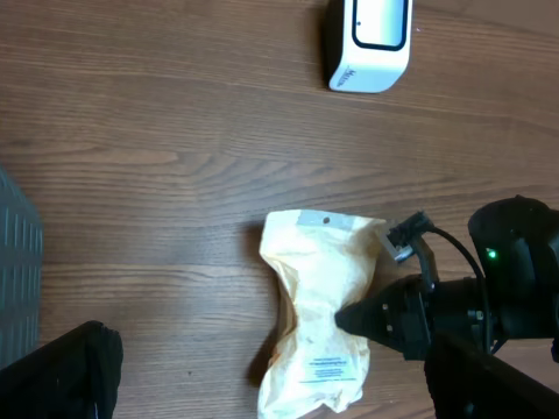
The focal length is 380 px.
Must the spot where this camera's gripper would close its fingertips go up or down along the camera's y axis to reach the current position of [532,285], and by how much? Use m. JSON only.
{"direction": "down", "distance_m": 0.024}

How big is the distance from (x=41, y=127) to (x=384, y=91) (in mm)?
416

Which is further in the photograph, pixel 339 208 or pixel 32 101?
pixel 339 208

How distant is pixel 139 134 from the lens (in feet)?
1.333

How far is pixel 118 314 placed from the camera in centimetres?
37.4

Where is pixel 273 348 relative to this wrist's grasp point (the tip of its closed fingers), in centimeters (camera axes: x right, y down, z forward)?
(-0.4, 11.9, 32.1)

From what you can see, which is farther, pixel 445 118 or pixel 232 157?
pixel 445 118

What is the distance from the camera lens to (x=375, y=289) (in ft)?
1.525

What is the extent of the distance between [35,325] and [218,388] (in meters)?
0.187

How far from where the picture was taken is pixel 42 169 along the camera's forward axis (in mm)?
371

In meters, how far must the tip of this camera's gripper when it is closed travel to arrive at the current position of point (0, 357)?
0.199

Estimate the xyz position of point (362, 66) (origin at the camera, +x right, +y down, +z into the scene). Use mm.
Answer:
(97, -166, 443)

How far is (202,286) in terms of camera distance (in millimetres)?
403

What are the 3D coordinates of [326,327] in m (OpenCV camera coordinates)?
(0.050, 0.126, 0.405)

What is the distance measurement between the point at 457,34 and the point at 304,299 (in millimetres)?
462

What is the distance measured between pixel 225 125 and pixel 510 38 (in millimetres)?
490

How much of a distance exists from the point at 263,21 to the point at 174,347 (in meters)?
0.399

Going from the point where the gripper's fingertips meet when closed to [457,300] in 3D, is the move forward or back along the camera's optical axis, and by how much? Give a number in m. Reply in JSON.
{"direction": "forward", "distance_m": 0.248}

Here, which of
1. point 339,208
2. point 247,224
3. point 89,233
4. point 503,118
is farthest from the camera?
point 503,118

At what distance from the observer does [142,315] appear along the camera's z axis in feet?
1.248

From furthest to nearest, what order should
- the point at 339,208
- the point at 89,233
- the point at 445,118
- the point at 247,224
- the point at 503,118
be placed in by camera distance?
1. the point at 503,118
2. the point at 445,118
3. the point at 339,208
4. the point at 247,224
5. the point at 89,233

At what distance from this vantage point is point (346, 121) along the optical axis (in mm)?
489

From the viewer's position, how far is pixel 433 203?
51.2cm

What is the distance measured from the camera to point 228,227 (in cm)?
42.1

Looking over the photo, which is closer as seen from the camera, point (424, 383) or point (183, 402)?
point (183, 402)

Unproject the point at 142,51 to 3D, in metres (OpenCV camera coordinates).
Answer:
(-0.155, -0.178, 0.421)

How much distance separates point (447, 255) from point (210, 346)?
0.326m
